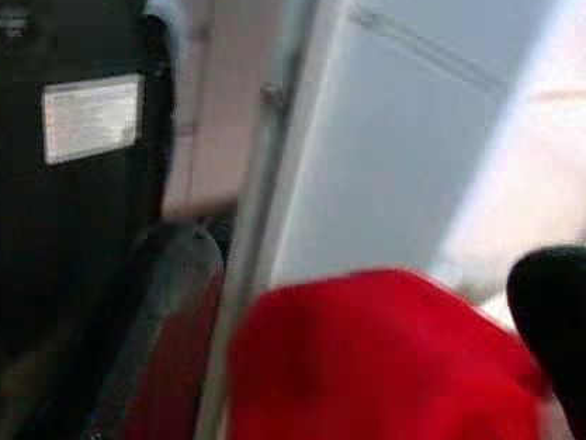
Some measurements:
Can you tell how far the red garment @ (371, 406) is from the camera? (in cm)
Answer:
21 centimetres
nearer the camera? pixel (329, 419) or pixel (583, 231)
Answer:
pixel (329, 419)
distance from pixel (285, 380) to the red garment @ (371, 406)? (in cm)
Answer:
4 centimetres
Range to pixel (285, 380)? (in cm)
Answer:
23 centimetres
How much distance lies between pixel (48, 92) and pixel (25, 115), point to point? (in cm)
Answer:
2 centimetres
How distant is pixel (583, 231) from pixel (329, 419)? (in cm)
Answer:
41 centimetres
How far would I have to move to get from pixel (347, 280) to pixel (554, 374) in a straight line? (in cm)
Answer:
18 centimetres
